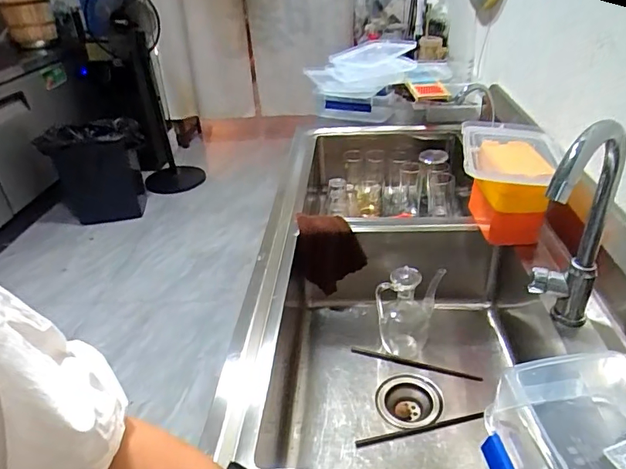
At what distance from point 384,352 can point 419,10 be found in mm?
1584

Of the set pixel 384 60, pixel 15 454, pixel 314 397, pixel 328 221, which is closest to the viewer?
pixel 15 454

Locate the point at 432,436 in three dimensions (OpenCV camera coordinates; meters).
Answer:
(0.187, 0.316, 0.732)

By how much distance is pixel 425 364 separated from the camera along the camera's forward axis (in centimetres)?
85.0

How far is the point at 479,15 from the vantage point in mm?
1336

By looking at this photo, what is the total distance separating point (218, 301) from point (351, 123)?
0.823 meters

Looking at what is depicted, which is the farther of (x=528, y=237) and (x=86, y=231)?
(x=86, y=231)

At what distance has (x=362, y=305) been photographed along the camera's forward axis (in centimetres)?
97.3

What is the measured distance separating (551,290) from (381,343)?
338 mm

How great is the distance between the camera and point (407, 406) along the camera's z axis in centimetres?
80.5

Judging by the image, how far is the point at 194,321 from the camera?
5.818 feet

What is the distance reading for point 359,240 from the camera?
93.2 cm

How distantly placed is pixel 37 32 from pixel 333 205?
6.807 ft

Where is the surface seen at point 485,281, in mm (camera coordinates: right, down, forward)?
(341, 92, 916)

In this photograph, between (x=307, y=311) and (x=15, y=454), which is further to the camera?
(x=307, y=311)

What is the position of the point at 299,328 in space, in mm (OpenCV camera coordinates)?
(-27, 187, 948)

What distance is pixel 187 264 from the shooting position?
2164mm

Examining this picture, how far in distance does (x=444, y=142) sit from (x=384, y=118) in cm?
25.2

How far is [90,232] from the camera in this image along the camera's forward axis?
7.725ft

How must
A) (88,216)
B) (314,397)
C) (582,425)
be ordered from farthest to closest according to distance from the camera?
(88,216), (314,397), (582,425)

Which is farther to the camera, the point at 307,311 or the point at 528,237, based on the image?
the point at 307,311

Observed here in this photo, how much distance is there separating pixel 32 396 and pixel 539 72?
45.99 inches

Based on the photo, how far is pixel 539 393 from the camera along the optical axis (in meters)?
0.549
